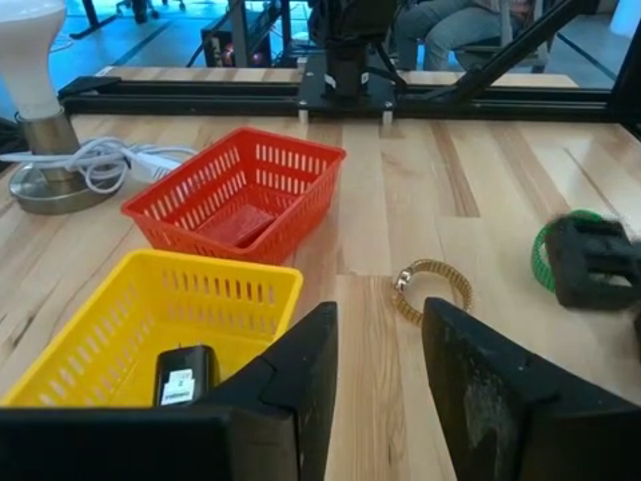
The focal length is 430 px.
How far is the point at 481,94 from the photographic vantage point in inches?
22.22

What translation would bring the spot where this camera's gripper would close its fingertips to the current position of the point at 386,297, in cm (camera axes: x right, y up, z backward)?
(3.3, -2.2, -20.9)

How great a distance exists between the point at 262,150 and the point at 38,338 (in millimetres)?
233

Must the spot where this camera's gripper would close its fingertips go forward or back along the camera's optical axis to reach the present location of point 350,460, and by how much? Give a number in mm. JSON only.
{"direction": "forward", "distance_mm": 119}

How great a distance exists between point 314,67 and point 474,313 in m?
0.453

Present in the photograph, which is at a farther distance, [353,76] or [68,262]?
[353,76]

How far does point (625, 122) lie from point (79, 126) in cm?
69.7

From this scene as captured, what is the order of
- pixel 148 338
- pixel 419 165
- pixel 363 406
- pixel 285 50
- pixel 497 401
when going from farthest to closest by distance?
1. pixel 285 50
2. pixel 419 165
3. pixel 148 338
4. pixel 363 406
5. pixel 497 401

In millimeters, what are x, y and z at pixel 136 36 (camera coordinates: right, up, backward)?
(-1467, 1633, -3545)

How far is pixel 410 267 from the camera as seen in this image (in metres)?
0.317

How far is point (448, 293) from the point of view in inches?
12.49

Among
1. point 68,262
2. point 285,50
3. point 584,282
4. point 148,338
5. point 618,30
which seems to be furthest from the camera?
point 618,30

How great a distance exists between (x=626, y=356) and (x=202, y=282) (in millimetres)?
279

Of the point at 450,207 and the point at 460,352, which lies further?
the point at 450,207

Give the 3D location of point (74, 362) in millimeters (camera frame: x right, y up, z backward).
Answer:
(-129, -64, -232)

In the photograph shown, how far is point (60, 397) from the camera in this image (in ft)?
0.741

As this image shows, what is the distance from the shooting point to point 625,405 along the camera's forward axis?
5.5 centimetres

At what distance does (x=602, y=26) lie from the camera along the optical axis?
358.2 centimetres

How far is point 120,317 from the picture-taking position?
0.264 meters

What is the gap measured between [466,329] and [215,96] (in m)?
0.567

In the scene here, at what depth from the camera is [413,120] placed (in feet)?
1.811

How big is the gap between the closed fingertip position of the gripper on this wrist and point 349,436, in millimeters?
156

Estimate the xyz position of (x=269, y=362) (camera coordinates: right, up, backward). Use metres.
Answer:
(-0.008, -0.020, -0.071)

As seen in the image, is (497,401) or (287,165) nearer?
(497,401)

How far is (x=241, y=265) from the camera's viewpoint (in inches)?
10.35

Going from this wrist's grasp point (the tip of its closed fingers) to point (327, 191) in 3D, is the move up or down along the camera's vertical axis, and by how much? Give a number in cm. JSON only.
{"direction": "up", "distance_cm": 6.2}

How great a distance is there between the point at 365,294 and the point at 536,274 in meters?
0.135
